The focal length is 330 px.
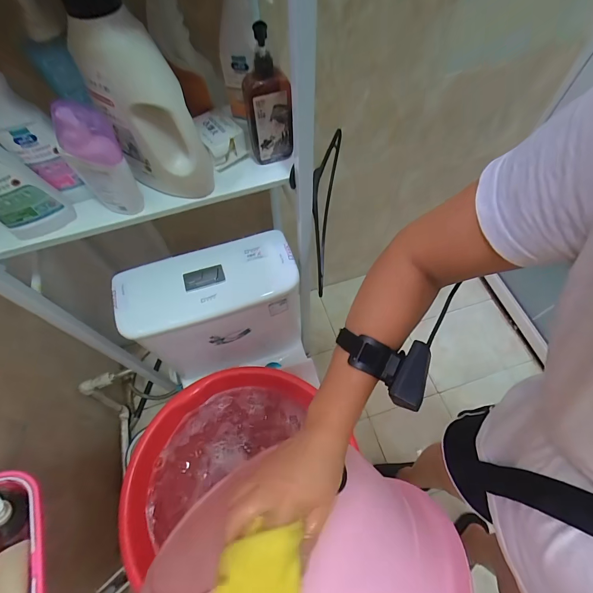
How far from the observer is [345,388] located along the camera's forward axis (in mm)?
347

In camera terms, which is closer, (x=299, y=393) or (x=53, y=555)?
(x=299, y=393)

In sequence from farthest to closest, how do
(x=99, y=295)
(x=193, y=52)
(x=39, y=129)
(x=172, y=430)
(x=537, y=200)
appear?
1. (x=99, y=295)
2. (x=172, y=430)
3. (x=193, y=52)
4. (x=39, y=129)
5. (x=537, y=200)

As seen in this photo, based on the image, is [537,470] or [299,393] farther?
[299,393]

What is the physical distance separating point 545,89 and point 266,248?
111.2cm

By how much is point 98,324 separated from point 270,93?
111.2cm

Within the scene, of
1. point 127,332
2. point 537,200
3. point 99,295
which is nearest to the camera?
point 537,200

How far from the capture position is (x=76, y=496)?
0.960 m

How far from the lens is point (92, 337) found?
0.760 metres

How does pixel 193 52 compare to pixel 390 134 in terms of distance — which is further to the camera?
pixel 390 134

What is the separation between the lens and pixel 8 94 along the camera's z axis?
0.416 m

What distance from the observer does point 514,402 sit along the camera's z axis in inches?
15.89

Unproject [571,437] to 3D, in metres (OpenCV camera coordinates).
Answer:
(0.209, 0.107, 0.251)

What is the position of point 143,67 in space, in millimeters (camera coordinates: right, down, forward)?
(-179, -268, 387)

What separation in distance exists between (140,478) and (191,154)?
2.164 ft

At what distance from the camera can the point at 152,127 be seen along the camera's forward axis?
450 mm

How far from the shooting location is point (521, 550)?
0.340 meters

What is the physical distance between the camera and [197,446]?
76.5 cm

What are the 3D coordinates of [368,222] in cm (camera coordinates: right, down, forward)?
(30.8, -31.8, 140.8)

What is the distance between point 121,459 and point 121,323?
778 mm

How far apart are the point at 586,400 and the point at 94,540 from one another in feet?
4.133

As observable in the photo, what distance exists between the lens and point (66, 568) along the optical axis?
881mm

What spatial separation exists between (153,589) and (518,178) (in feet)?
1.805
